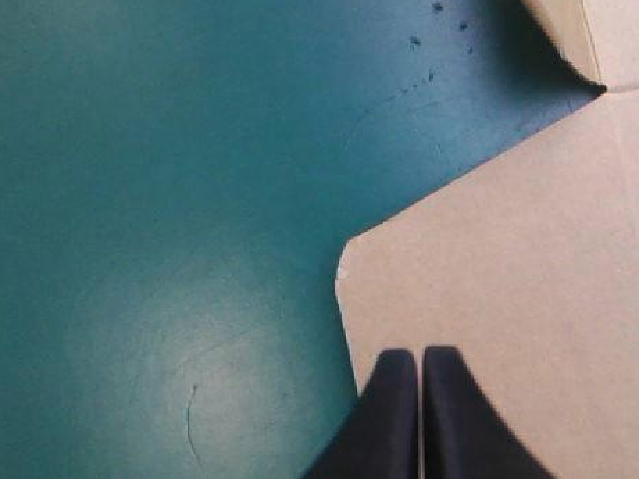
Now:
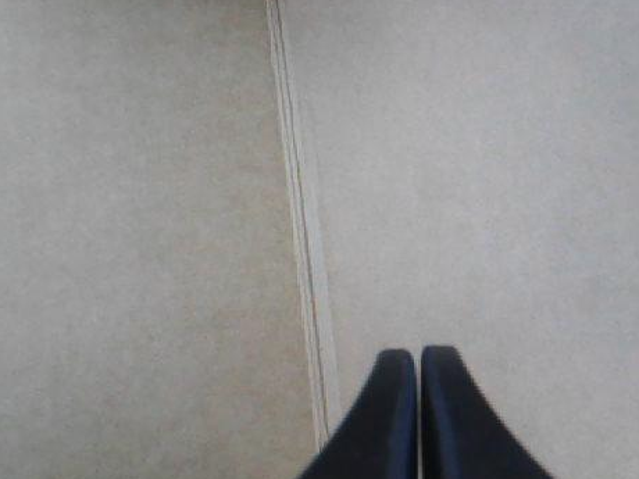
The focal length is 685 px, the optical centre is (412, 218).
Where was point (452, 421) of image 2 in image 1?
on the gripper
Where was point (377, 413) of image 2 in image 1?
on the gripper
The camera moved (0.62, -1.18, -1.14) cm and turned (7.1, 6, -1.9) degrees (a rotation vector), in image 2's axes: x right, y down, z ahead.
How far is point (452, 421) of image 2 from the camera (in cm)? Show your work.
In image 1: it moves with the camera, so can't triangulate
Depth ≈ 9.0 cm
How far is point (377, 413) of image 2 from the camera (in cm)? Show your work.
In image 1: it moves with the camera, so can't triangulate
Depth ≈ 9.3 cm
